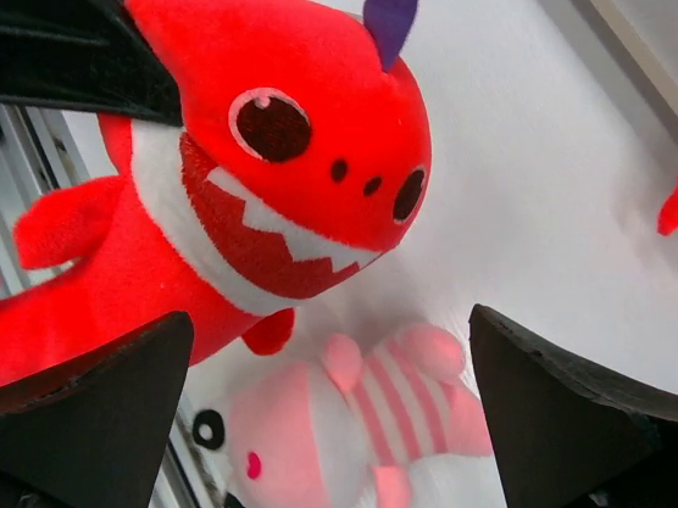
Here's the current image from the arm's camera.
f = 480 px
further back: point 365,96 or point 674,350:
point 674,350
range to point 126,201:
17.4 cm
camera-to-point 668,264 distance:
35.8 cm
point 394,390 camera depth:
30.7 cm
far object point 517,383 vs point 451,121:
point 451,121
